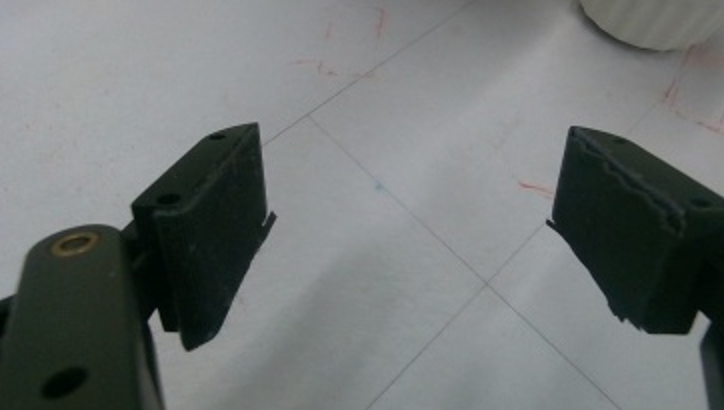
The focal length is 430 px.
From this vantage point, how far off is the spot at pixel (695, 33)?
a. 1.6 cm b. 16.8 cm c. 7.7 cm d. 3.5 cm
b.
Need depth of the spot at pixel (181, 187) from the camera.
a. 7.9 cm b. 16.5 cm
a.
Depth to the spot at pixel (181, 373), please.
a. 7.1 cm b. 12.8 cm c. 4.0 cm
b.
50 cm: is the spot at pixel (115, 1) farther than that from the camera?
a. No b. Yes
a.
